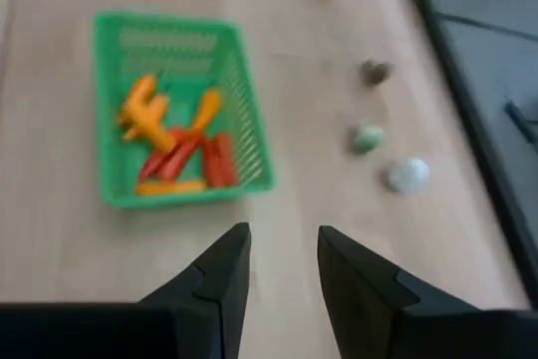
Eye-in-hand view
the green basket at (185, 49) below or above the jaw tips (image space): above
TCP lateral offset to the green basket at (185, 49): 7.3 centimeters left
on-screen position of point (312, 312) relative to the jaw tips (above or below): below
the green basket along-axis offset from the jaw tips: 20.4 centimeters
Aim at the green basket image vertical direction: up
